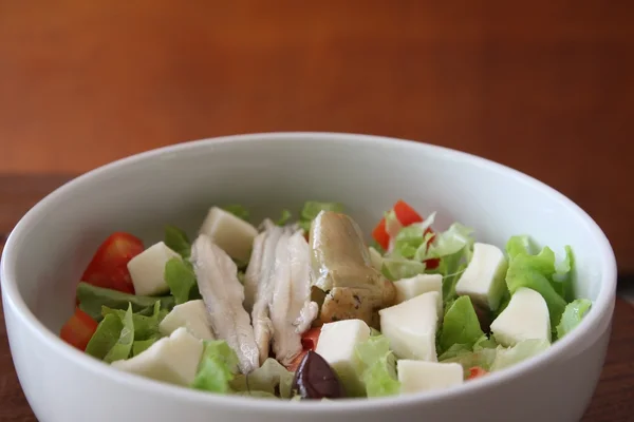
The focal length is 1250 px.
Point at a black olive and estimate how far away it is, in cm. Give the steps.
Position in the image: (317, 379)
Edge pixels: (299, 364), (342, 397)
Span in pixels = sqrt((342 - 299)^2 + (397 - 364)^2) = 54 px
True span ≈ 1.6 cm
Depth = focal length * true span / span in pixels = 1250 * 1.6 / 54 = 37.0 cm
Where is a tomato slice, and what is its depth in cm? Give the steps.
Position in the image: (113, 263)
Edge pixels: (99, 286), (131, 234)
Span in pixels = sqrt((131 - 99)^2 + (286 - 234)^2) = 61 px
True span ≈ 2.3 cm
Depth = focal length * true span / span in pixels = 1250 * 2.3 / 61 = 47.1 cm
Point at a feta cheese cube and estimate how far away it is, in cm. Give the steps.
Position in the image: (167, 359)
Edge pixels: (113, 366), (202, 351)
Span in pixels = sqrt((202 - 113)^2 + (366 - 351)^2) = 90 px
True span ≈ 2.7 cm
Depth = focal length * true span / span in pixels = 1250 * 2.7 / 90 = 37.5 cm
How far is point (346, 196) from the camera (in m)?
0.52
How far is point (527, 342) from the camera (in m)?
0.40
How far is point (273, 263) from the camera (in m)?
0.47
